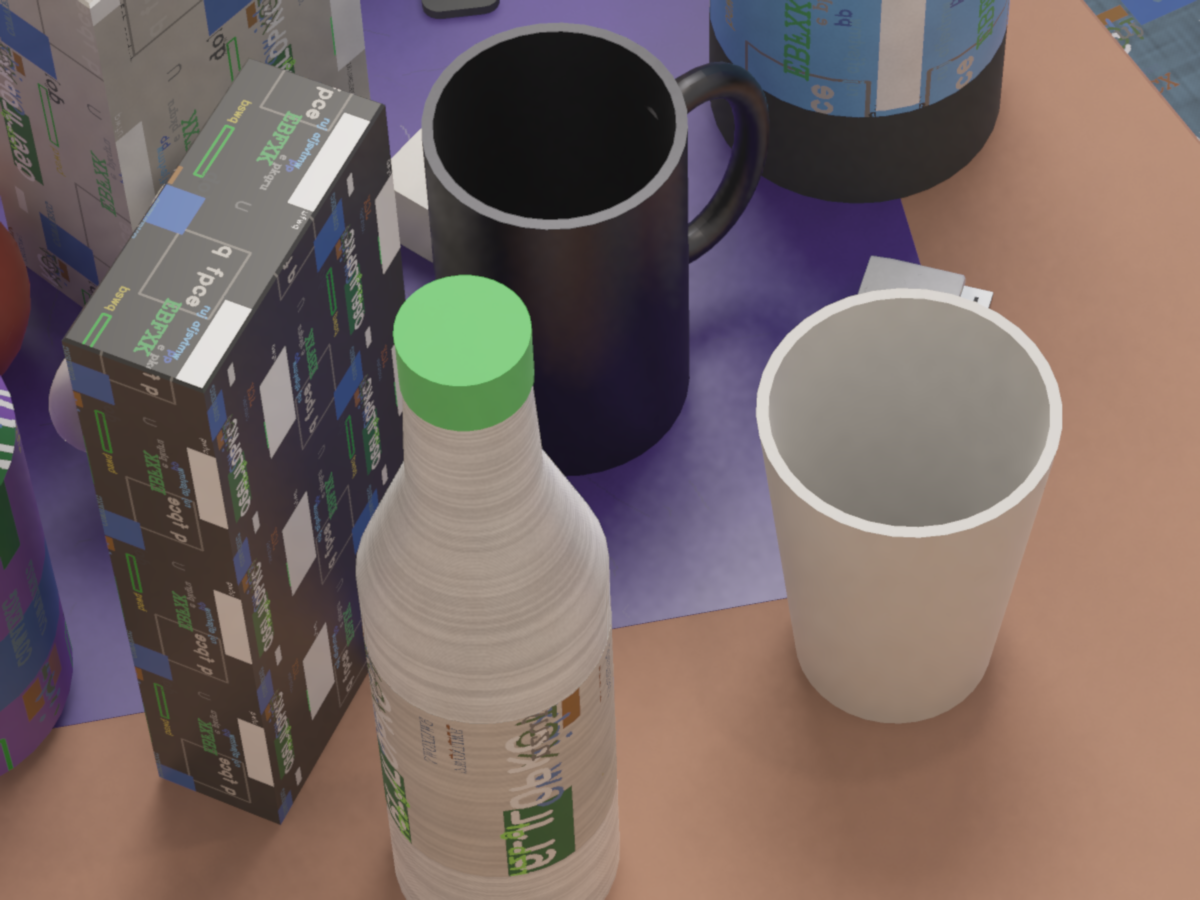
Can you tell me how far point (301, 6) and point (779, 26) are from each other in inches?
5.31

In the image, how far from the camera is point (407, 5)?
4.044 feet

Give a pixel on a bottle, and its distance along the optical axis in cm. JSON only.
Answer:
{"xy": [487, 624], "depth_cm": 92.4}

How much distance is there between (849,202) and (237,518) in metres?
0.294

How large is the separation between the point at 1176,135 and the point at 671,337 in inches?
7.42

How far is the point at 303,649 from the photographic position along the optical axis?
1035 mm

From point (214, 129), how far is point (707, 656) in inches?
9.12

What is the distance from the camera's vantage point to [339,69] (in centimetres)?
114.5

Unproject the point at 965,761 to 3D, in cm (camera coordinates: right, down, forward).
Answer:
(9.8, 8.3, 107.5)

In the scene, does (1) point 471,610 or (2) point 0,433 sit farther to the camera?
(2) point 0,433

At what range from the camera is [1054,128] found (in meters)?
1.199

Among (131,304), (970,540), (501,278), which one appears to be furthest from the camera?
(501,278)

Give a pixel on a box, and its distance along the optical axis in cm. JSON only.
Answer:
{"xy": [249, 429], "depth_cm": 94.2}

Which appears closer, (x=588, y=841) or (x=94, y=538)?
(x=588, y=841)

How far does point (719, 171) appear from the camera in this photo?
119.2cm

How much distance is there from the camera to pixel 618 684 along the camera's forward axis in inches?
42.97

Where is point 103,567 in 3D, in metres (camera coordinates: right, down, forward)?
(-0.138, 0.033, 1.117)

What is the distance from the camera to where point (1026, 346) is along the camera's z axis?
101.9 centimetres

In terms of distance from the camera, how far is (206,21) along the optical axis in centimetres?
107.6
